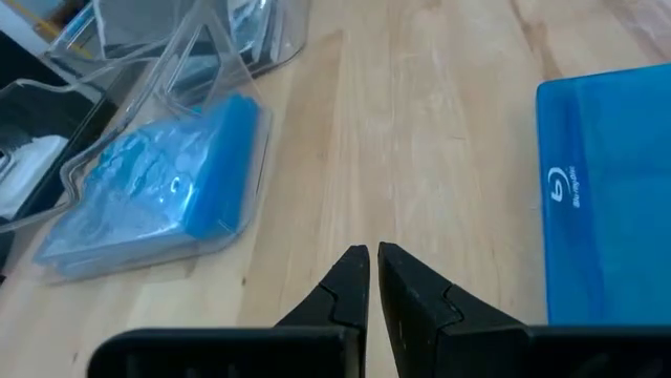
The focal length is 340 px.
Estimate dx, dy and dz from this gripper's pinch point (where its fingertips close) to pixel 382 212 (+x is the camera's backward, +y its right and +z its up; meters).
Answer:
(-0.086, 0.015, 0.008)

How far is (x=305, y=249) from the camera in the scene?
204mm

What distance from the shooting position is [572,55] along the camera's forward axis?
0.202 m

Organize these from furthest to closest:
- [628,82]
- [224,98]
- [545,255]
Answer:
[224,98] → [628,82] → [545,255]

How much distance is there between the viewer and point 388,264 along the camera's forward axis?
90mm

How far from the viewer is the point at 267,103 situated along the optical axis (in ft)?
1.039

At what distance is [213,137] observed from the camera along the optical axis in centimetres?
26.1

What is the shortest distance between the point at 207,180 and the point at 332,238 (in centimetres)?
10.1

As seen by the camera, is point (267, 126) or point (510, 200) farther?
point (267, 126)

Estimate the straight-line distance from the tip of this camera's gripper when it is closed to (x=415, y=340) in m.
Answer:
0.040

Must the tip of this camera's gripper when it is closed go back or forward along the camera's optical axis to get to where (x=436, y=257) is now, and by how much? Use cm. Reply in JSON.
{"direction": "forward", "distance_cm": 5.8}

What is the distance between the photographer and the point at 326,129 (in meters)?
0.259

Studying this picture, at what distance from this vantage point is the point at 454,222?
174 millimetres

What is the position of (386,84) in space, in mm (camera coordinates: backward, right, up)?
(-260, 37, 84)

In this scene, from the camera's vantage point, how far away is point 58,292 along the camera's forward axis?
28.6 centimetres

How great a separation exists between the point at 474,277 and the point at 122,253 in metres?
0.240

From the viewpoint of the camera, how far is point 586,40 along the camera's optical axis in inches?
8.05

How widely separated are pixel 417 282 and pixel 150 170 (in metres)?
0.261

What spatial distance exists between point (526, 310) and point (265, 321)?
0.423 ft

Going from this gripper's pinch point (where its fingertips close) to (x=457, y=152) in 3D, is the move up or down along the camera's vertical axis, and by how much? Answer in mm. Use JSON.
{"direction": "up", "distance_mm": 43}

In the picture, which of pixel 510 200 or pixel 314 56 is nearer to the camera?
pixel 510 200

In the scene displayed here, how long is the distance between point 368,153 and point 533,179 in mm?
98

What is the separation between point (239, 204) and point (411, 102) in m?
0.142

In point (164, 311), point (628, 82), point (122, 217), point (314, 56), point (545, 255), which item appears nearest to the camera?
point (545, 255)

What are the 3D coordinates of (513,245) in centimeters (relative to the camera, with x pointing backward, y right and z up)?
(-15.5, 8.0, -2.4)

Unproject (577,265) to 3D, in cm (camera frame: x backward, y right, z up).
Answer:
(-13.2, 9.4, -2.8)

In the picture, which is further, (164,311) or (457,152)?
(164,311)
